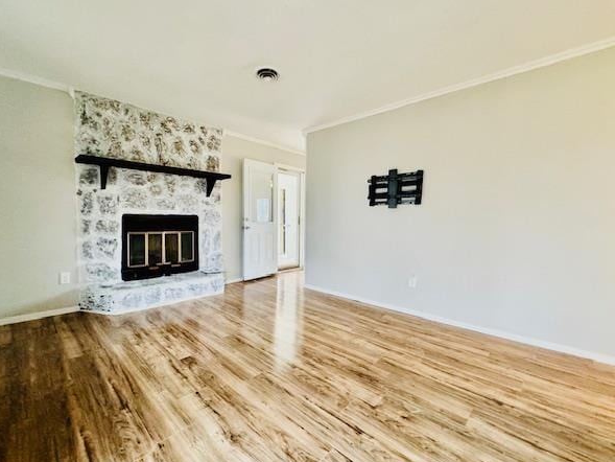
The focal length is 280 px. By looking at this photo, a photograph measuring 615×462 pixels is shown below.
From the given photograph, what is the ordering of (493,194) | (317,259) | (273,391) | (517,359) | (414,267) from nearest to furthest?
(273,391) → (517,359) → (493,194) → (414,267) → (317,259)

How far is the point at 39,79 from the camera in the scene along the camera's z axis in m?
2.73

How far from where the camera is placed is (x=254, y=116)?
3.73 meters

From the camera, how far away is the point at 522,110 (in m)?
2.55

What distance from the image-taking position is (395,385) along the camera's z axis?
6.11 feet

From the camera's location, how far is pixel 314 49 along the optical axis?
7.43 feet

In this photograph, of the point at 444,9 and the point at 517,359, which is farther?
the point at 517,359

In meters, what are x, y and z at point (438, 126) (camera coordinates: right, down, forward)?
(1.39, -1.11, 3.03)

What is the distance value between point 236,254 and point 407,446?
3.72 metres

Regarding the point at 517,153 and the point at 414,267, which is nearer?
the point at 517,153

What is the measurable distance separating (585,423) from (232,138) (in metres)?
4.74

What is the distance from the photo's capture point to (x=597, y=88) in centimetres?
226

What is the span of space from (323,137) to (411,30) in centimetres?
214

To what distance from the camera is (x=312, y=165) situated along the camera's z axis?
4.25 metres

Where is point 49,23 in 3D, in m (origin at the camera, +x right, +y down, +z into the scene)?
(-1.87, -1.50, 1.95)

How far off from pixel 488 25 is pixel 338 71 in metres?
1.15

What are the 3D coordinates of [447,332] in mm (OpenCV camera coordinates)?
(1361, 998, 2765)

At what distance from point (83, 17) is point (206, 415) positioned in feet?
8.96

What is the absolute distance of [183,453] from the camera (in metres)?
1.26

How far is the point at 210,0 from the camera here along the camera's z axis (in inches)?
69.2

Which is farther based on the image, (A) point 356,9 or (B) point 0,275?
(B) point 0,275

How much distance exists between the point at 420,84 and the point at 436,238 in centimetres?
160

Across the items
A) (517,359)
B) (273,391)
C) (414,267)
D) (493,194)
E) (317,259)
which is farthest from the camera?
(317,259)
